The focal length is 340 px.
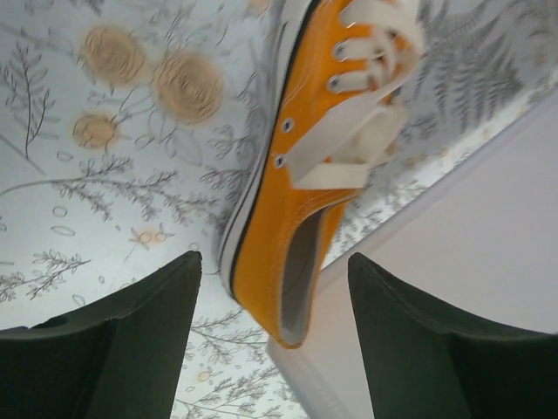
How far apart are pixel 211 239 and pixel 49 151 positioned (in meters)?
0.104

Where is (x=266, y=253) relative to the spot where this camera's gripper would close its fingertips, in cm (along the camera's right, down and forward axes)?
(-0.4, 0.3, 4.3)

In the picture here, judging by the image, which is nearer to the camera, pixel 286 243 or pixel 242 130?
pixel 286 243

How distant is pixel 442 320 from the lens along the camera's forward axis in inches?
2.93

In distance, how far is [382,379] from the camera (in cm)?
9.8

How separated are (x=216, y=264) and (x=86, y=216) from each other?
0.087m

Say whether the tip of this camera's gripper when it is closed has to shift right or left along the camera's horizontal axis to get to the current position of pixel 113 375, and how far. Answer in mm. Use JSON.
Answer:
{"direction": "left", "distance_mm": 31}

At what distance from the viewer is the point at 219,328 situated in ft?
0.831

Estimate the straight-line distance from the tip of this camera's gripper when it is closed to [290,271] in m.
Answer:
0.063

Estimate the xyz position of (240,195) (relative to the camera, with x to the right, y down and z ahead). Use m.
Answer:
(-0.027, -0.013, 0.228)

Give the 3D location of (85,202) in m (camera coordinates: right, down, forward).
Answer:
(-0.108, -0.006, 0.186)

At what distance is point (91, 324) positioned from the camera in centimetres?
7.0

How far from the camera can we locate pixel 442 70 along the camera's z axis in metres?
0.274

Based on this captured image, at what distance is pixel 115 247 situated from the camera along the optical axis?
0.659 ft

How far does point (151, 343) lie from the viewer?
9.0cm

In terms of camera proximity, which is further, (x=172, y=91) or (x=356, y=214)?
(x=356, y=214)

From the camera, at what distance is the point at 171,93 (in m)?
0.189

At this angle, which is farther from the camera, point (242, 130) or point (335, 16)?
point (242, 130)

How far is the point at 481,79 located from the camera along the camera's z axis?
29.9cm

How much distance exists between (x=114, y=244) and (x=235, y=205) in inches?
3.06

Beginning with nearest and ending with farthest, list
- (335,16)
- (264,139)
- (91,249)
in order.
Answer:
(335,16)
(91,249)
(264,139)

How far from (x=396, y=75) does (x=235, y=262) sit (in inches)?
5.63

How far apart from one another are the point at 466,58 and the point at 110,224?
0.302 m

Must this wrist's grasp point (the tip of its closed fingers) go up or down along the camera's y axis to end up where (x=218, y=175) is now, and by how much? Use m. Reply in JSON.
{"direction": "up", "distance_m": 0.044}

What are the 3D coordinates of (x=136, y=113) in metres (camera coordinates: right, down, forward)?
(-0.079, -0.055, 0.184)

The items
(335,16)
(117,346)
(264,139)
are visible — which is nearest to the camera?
(117,346)

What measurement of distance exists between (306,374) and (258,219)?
90 mm
